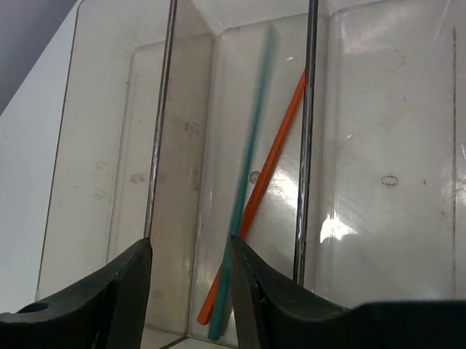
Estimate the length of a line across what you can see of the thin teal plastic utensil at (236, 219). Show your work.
True size ≈ 21.1 cm
Opposite edges: (213, 340), (273, 28)
Apparent size = sqrt((273 - 213)^2 + (340 - 28)^2) = 318 px
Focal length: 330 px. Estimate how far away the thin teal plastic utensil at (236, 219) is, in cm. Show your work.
Depth = focal length * true size / apparent size = 330 * 21.1 / 318 = 21.9 cm
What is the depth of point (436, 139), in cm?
17.5
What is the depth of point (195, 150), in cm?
22.3
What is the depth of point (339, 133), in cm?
19.6
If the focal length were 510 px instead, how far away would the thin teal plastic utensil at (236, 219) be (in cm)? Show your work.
Depth = focal length * true size / apparent size = 510 * 21.1 / 318 = 33.8 cm
